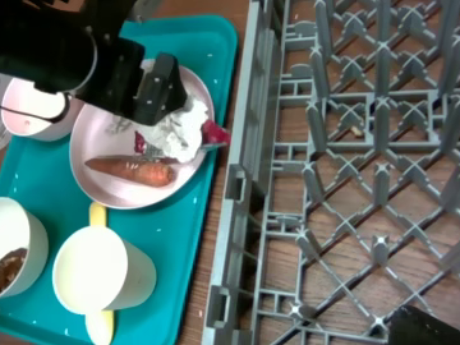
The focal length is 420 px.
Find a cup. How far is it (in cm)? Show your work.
Location: (104, 267)
Opposite edges: (96, 224), (108, 309)
Span in pixels = sqrt((108 - 96)**2 + (309 - 224)**2) = 86 px
Physical span ~ 7.5 cm
Depth = focal length * physical span / span in pixels = 420 * 7.5 / 86 = 36.6 cm
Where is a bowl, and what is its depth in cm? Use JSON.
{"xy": [1, 229], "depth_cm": 51.0}
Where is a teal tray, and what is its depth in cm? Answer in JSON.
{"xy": [162, 226], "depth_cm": 44.6}
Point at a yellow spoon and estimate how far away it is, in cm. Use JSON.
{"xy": [97, 214], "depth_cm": 48.0}
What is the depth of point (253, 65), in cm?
36.1
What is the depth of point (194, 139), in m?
0.401
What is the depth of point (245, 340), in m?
0.341
